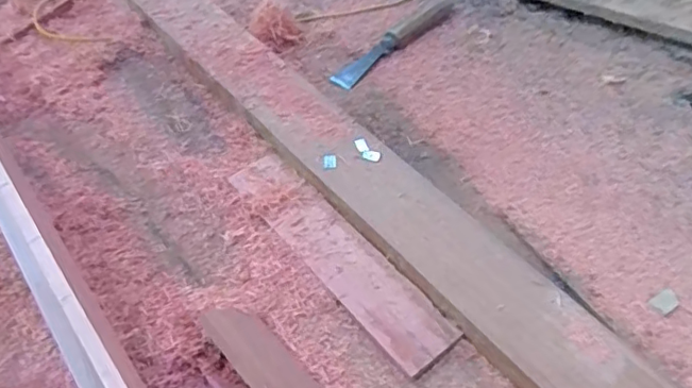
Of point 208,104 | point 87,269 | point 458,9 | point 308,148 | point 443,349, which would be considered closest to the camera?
point 443,349

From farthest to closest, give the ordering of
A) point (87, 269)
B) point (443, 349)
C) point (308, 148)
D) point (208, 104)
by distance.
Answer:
point (208, 104) > point (308, 148) > point (87, 269) > point (443, 349)

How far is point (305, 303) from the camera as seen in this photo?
2.174ft

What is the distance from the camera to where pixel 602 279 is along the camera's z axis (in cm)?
68.2

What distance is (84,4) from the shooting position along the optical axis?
106.6 centimetres

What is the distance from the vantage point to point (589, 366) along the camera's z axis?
576 mm

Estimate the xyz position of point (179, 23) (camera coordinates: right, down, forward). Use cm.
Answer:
(-27.0, -27.4, 95.9)

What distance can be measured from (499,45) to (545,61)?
0.081m

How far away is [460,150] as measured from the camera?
0.832 meters

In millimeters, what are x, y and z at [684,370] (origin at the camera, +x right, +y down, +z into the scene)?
(348, 182, 616)

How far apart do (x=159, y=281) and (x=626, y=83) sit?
2.443 ft

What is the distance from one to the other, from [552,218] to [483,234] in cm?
12.1

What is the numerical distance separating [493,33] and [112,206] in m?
0.670

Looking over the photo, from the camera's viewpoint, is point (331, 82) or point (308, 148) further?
point (331, 82)

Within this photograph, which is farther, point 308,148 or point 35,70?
point 35,70

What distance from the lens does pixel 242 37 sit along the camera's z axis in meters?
0.924

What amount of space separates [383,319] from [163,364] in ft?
0.760

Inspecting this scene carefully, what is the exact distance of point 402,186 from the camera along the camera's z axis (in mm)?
727

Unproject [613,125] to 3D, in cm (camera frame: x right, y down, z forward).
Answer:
(38.7, -9.8, 86.5)

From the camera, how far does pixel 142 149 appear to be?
83.6 centimetres

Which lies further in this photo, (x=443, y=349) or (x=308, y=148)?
(x=308, y=148)

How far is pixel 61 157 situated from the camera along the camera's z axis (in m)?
0.829

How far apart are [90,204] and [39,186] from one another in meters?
0.085
